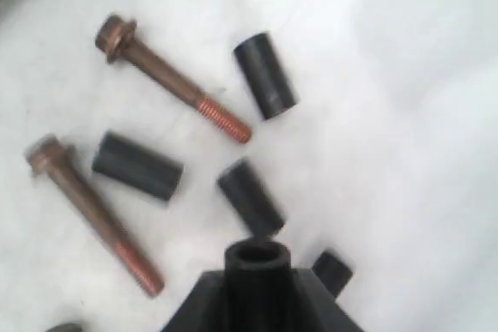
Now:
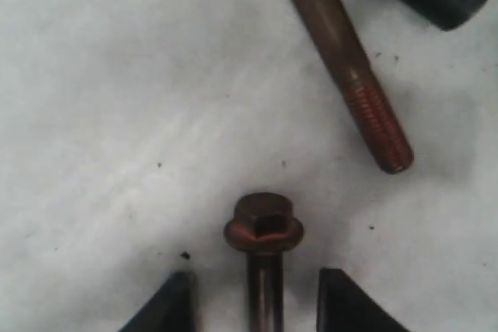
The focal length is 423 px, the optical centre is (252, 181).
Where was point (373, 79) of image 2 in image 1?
[129, 245]
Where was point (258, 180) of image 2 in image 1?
[64, 316]
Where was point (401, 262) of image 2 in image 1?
out of view
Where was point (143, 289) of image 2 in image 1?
out of view
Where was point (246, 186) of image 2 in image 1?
[57, 321]
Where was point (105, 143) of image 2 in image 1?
out of view
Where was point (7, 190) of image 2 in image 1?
out of view
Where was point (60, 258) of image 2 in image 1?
out of view
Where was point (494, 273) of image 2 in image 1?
out of view
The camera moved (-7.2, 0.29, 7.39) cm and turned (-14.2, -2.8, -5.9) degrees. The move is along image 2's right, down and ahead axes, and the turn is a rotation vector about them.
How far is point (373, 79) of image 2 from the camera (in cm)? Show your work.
Match in image 1: (129, 245)
Lens distortion: small
With the camera's turn undone = (129, 245) rotated by (14.2, 2.8, 5.9) degrees = (151, 128)
Disparity in x = 151 - 373 = -222 px
Pixels from centre = 151 - 252 = -101 px
Depth = (focal length * move right - pixels from centre * move ahead) / disparity = (423 * (-7.2) - (-101) * 7.39) / (-222) = (-3045.6 - (-746.39)) / (-222) = -2299.21 / (-222) = 10.4 cm
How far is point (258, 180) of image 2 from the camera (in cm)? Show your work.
Match in image 1: (64, 316)
Lens distortion: small
With the camera's turn undone = (64, 316) rotated by (14.2, 2.8, 5.9) degrees = (88, 188)
Disparity in x = 88 - 258 = -170 px
Pixels from centre = 88 - 252 = -164 px
Depth = (focal length * move right - pixels from centre * move ahead) / disparity = (423 * (-7.2) - (-164) * 7.39) / (-170) = (-3045.6 - (-1211.96)) / (-170) = -1833.64 / (-170) = 10.8 cm
